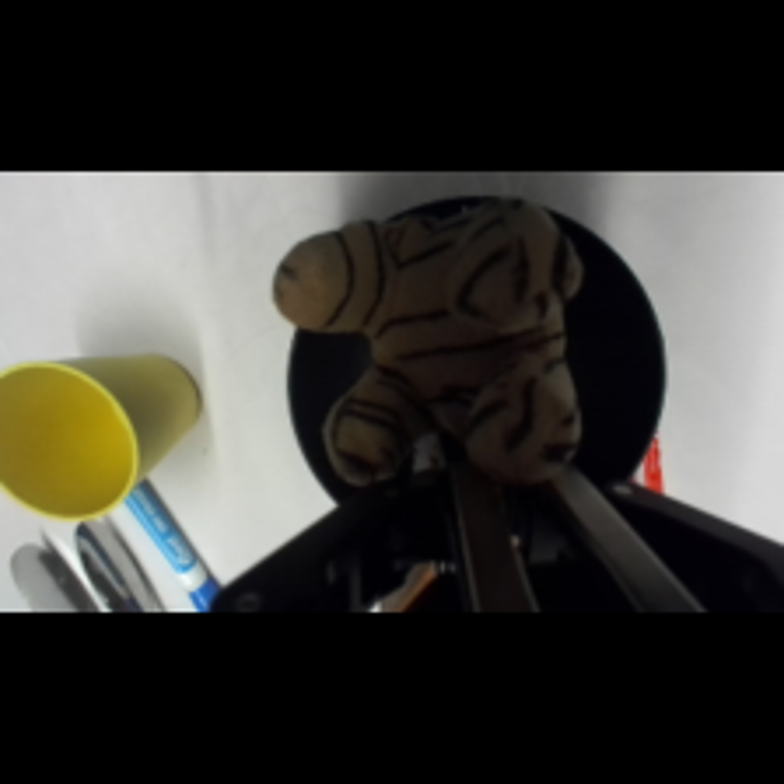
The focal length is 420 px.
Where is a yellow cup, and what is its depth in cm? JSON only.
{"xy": [78, 435], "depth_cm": 24.4}
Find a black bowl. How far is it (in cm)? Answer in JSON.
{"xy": [617, 348], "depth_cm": 20.5}
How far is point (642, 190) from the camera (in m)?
0.23
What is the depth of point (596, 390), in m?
0.22
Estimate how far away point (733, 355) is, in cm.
24.5
